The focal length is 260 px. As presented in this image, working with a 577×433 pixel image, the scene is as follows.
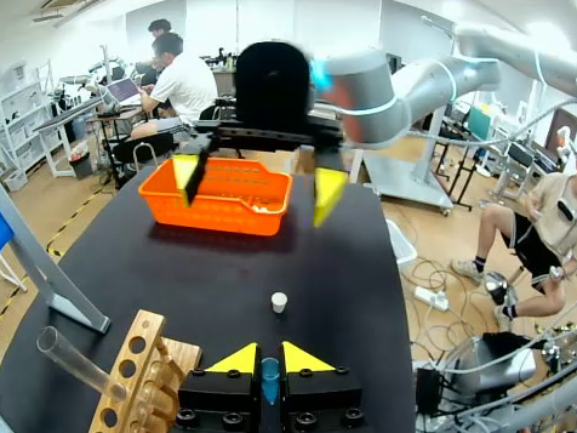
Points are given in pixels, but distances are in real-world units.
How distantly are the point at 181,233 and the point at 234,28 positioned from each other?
16.759 feet

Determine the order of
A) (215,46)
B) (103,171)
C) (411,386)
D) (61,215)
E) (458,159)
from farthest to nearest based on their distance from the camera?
(215,46)
(458,159)
(103,171)
(61,215)
(411,386)

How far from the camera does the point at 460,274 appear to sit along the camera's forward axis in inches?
58.08

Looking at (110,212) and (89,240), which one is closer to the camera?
(89,240)

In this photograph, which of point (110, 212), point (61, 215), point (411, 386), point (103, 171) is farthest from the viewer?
point (103, 171)

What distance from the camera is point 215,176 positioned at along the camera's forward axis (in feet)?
1.86

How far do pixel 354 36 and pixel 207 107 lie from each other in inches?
150.59

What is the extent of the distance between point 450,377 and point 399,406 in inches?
33.56

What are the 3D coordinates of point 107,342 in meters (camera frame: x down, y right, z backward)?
(0.181, -0.270, -0.280)

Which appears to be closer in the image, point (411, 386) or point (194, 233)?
point (411, 386)

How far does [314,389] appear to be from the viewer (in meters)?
0.07

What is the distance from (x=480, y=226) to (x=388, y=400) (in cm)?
156.7

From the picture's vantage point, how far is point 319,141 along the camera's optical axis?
0.712 ft

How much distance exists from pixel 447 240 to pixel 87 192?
326.6 centimetres

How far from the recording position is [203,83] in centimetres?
163.0

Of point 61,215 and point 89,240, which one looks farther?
point 61,215

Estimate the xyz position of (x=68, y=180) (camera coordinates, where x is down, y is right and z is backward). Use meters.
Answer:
(-0.536, -2.550, -2.193)

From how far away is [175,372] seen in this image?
0.23m

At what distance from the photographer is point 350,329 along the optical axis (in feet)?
1.14

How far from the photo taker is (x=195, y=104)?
166.3 centimetres

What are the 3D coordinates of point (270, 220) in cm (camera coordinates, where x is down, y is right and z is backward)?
(0.6, -3.1, -45.8)

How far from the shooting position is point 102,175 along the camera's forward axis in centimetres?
222.8

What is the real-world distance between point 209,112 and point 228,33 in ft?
11.95
